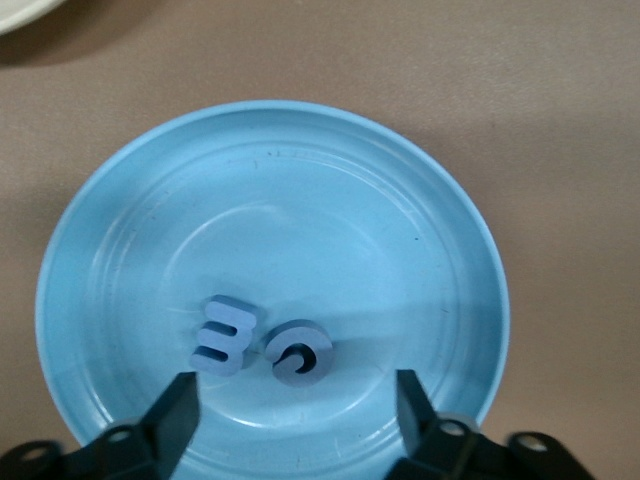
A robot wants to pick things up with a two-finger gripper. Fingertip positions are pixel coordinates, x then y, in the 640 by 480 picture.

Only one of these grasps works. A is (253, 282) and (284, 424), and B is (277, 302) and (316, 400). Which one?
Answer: B

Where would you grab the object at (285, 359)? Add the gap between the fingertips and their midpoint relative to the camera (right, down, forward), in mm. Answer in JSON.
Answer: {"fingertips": [[287, 278], [311, 420]], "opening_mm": 76, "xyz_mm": [-11, 53, 184]}

